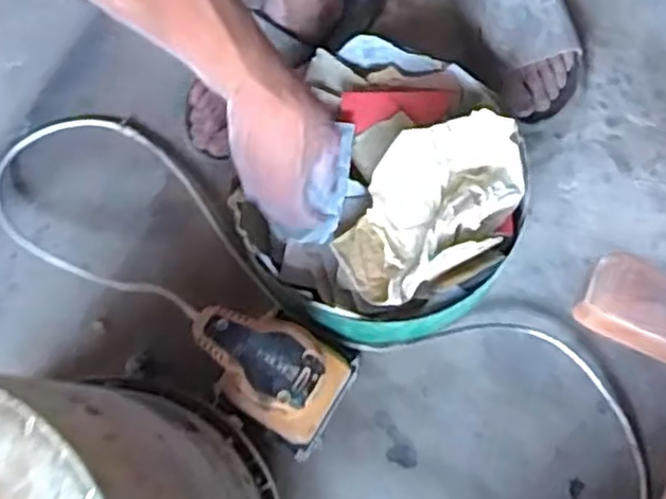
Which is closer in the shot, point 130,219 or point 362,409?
point 362,409

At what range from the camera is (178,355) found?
0.707 m

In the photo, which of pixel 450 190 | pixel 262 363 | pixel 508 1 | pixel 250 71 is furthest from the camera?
pixel 508 1

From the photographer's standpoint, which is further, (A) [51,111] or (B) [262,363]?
(A) [51,111]

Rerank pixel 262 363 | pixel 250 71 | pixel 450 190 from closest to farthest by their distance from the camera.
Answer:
pixel 250 71, pixel 262 363, pixel 450 190

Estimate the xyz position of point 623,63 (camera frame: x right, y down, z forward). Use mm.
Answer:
(311, -200, 792)

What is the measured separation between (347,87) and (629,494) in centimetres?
45.0

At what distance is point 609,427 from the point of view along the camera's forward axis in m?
0.676

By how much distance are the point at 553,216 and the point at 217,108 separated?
360 millimetres

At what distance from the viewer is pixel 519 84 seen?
759 mm

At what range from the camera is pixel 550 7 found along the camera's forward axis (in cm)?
75.1

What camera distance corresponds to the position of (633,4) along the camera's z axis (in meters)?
0.820

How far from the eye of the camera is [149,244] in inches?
29.76

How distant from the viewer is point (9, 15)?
824 millimetres

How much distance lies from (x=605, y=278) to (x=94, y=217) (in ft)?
1.680

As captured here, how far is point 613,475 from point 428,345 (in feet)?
0.656

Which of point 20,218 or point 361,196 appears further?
point 20,218

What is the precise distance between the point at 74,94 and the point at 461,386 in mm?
513

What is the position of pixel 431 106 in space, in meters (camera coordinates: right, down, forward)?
(0.092, -0.135, 0.696)

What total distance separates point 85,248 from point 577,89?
538 millimetres

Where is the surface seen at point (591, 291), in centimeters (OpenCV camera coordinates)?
(17.5, 2.9, 49.9)

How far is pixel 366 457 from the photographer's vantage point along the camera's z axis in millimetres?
681

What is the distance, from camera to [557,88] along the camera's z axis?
29.97 inches
